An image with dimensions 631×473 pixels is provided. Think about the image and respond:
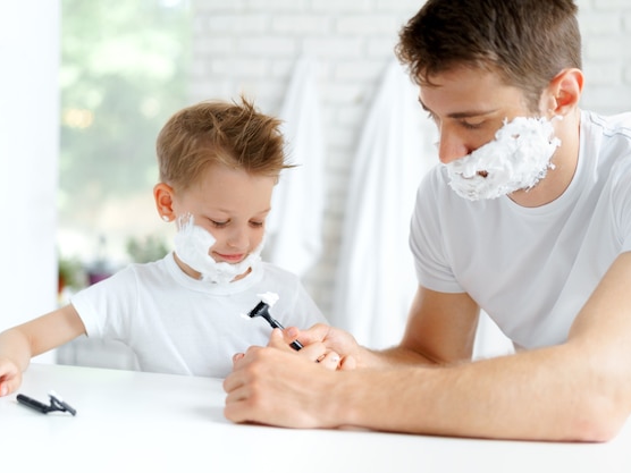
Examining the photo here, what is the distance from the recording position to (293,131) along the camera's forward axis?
9.33ft

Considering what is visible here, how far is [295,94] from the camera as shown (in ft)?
9.44

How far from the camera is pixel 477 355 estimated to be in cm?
263

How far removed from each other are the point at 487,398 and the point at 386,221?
186 centimetres

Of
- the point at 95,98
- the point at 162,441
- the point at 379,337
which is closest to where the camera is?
the point at 162,441

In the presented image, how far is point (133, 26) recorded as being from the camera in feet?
11.8

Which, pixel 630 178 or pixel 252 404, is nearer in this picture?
pixel 252 404

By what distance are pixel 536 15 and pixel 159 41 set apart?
2.62 meters

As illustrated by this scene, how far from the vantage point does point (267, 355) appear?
102 cm

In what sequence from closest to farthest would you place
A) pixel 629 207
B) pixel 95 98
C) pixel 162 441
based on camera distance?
pixel 162 441 < pixel 629 207 < pixel 95 98

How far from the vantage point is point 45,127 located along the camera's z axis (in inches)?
88.9

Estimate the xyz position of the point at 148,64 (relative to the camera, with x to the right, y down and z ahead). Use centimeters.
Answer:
(-70, -72, 360)

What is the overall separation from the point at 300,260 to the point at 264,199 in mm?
1417

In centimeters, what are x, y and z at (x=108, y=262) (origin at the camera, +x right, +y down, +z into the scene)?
(-85, 11, 351)

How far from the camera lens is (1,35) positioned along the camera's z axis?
2075mm

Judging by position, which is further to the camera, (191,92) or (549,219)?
(191,92)

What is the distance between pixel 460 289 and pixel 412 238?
0.13 metres

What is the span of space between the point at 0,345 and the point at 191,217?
366 millimetres

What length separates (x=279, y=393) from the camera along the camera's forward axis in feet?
3.18

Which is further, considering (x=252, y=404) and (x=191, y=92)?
(x=191, y=92)

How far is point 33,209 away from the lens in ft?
7.29

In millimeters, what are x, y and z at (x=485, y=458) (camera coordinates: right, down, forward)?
(169, 222, 849)

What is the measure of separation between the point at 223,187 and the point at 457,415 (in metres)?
0.66
